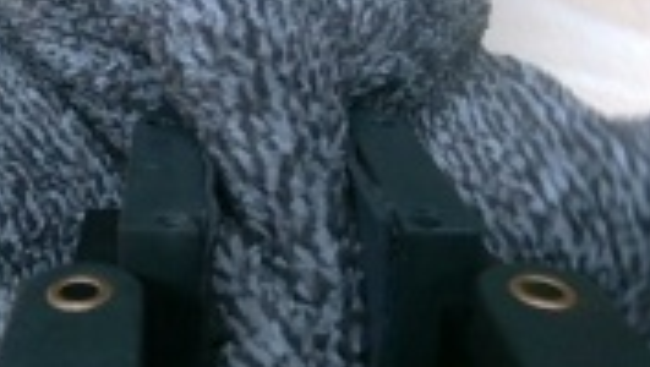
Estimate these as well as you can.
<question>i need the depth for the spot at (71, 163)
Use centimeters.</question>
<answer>Somewhere near 10.4 centimeters.</answer>
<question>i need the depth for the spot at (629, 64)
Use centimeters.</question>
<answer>Somewhere near 16.0 centimeters.</answer>
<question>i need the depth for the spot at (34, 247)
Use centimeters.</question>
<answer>Somewhere near 9.9 centimeters.</answer>
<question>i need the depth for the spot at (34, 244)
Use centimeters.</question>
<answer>Somewhere near 10.0 centimeters.</answer>
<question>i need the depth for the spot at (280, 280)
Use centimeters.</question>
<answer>Somewhere near 8.6 centimeters.</answer>
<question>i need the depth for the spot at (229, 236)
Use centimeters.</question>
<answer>Somewhere near 8.8 centimeters.</answer>
